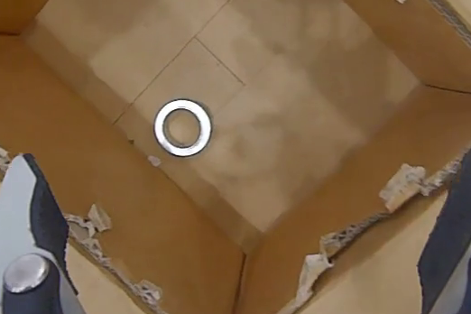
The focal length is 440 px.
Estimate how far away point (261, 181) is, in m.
0.41
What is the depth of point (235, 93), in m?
0.39
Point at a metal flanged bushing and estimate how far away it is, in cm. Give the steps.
Pixel: (196, 108)
Edges: (153, 128), (211, 128)
Span in the image = 211 − 153 = 58 px
Real span ≈ 5.2 cm
Depth = focal length × real span / span in the image = 440 × 5.2 / 58 = 39.4 cm
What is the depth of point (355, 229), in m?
0.27
